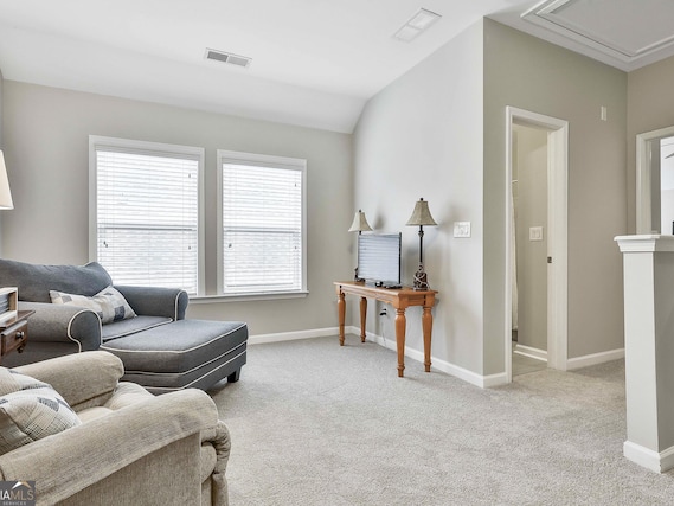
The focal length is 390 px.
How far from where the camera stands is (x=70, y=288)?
2.77 m

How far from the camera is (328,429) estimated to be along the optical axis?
2221 mm

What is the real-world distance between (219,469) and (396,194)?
3.18 metres

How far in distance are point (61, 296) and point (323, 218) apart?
269cm

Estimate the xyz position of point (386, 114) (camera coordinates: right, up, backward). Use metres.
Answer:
(0.53, 1.46, -4.11)

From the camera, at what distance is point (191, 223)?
394 centimetres

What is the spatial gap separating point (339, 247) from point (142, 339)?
2609mm

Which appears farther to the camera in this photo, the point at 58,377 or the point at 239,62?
the point at 239,62

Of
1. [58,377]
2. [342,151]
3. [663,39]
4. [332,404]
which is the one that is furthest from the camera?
[342,151]

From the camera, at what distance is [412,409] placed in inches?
98.3

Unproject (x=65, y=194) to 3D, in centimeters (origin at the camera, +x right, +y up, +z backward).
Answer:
(-241, 52, -348)

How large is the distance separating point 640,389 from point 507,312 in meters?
1.16

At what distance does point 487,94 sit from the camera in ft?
9.59

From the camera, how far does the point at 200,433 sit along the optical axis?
106 cm

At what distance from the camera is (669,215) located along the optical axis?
22.7 feet

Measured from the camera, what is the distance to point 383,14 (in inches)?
113

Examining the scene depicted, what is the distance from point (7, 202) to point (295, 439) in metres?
1.85

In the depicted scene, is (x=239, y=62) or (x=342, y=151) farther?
(x=342, y=151)

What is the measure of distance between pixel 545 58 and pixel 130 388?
3.72 meters

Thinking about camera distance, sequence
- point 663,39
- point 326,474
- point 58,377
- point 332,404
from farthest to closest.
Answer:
1. point 663,39
2. point 332,404
3. point 326,474
4. point 58,377

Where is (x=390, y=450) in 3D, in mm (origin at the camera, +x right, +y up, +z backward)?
(270, -1000, -1972)

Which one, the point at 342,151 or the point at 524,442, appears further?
the point at 342,151

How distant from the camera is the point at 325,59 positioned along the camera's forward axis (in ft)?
11.7
